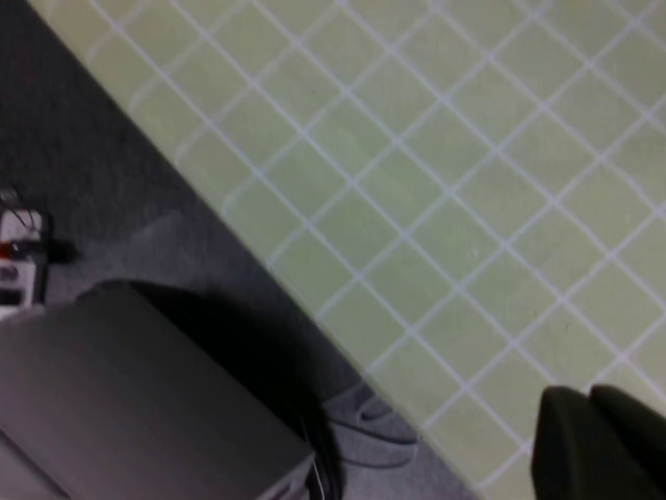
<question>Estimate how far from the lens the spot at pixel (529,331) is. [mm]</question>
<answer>391 mm.</answer>
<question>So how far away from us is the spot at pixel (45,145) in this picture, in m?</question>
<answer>1.158 m.</answer>
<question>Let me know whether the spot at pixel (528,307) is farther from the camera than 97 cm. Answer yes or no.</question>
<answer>No.</answer>
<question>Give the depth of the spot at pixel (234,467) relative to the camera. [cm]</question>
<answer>76.5 cm.</answer>
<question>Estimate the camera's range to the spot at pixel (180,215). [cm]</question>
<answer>112.4 cm.</answer>
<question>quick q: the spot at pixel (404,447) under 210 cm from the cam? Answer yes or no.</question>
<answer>Yes.</answer>
